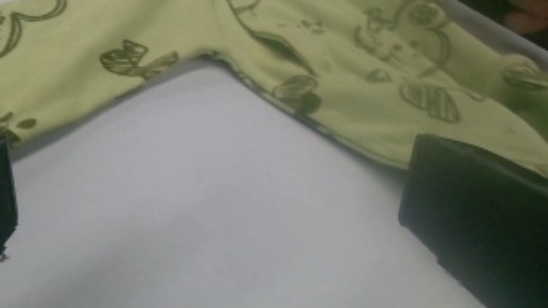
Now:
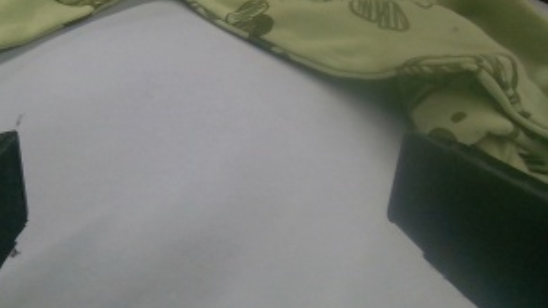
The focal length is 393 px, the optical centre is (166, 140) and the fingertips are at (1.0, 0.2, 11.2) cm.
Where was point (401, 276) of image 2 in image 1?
out of view
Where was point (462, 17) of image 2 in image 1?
[516, 116]
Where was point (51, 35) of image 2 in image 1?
[103, 110]
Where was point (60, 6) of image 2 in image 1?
[111, 76]
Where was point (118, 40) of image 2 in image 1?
[167, 116]
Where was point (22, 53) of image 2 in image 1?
[74, 129]
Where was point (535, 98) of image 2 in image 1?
out of view
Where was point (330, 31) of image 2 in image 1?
[379, 116]
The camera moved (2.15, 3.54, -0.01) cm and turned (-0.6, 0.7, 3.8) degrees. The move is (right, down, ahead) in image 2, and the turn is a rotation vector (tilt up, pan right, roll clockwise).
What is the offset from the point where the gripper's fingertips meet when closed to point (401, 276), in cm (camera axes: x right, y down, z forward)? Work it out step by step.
Match in image 1: out of view, so can't triangulate
Depth ≈ 13.9 cm
Right of the camera = (x − centre x) × depth / focal length = (401 − 166) × 13.9 / 393 = 8.3 cm
Down from the camera = (y − centre y) × depth / focal length = (276 − 140) × 13.9 / 393 = 4.8 cm
From the fingertips = (right, down, depth) − fingertips = (8.3, 4.8, 13.9) − (1.0, 0.2, 11.2) = (7.3, 4.6, 2.7) cm
Between the fingers? no
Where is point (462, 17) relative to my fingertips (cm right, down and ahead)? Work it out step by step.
Match in image 1: (516, 116)
Lens distortion: small
Corrected for the turn = (516, 116) rotated by (0.6, -0.7, -3.8) degrees = (505, 89)
Shift in y = 89 − 17 = 72 px
Pixels from centre = 89 − 140 = -51 px
Depth = (focal length × move down − pixels from centre × move ahead) / shift = (393 × 3.54 − (-51) × (-0.01)) / 72 = (1391.22 − 0.51) / 72 = 1390.71 / 72 = 19.3 cm
Right of the camera ≈ 14.7 cm
Down from the camera ≈ -6.2 cm
From the fingertips = (right, down, depth) − fingertips = (14.7, -6.2, 19.3) − (1.0, 0.2, 11.2) = (13.7, -6.4, 8.1) cm
Between the fingers? no
